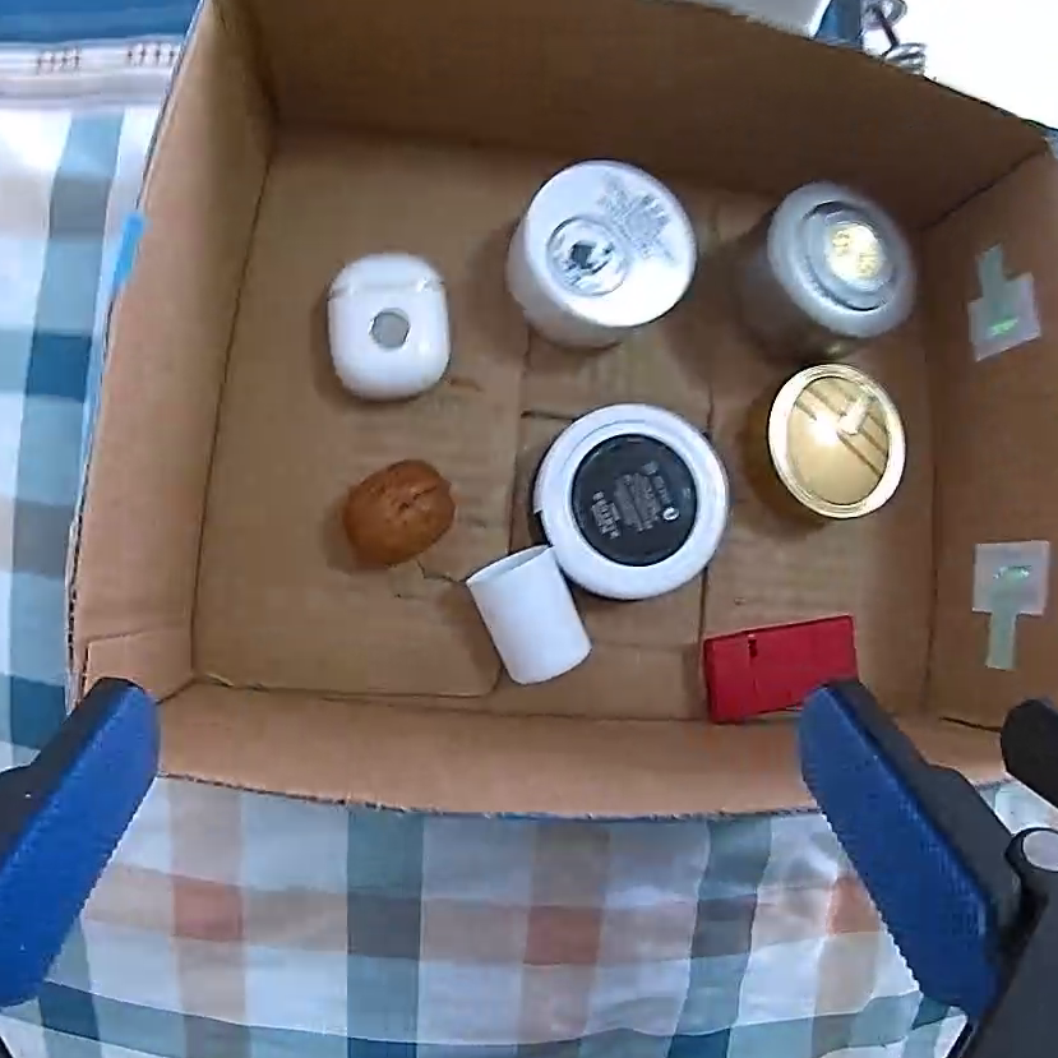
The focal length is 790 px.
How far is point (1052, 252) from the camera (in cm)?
25.0
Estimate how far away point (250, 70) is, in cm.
26.4
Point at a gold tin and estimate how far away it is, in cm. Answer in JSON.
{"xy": [827, 442], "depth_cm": 28.9}
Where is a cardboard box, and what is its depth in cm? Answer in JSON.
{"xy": [352, 107], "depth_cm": 30.3}
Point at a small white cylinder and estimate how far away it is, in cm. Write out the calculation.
Location: (522, 597)
Endpoints: (490, 634), (572, 597)
Apparent size = √((572 - 490)² + (634 - 597)²) = 90 px
True size ≈ 3.2 cm
Distance from the camera = focal length · true size / apparent size = 790 · 3.2 / 90 = 28.1 cm
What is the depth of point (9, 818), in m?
0.075
